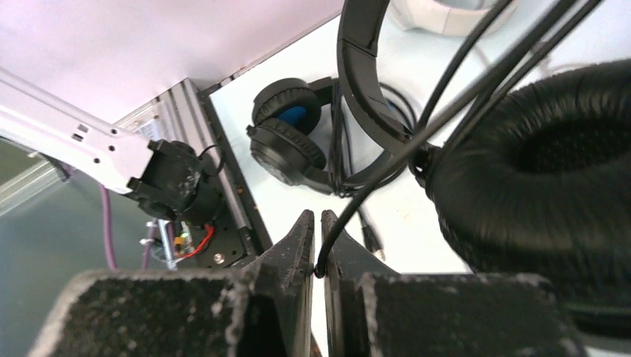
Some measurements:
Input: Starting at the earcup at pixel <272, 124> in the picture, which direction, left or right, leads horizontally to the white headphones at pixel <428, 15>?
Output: Right.
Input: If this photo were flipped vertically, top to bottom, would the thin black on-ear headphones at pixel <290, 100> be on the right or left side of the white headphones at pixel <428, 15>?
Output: Left.
